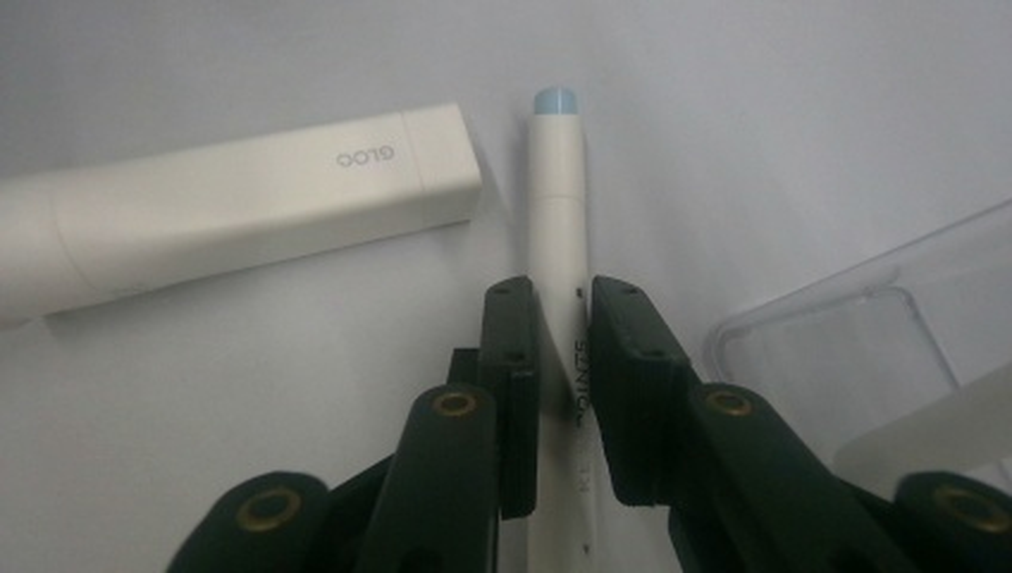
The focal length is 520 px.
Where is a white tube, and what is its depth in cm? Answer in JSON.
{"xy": [120, 230], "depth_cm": 8.5}
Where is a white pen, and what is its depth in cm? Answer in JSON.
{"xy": [559, 524], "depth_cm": 7.9}
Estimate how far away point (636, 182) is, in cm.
12.8
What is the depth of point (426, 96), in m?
0.13
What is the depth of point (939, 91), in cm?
15.3
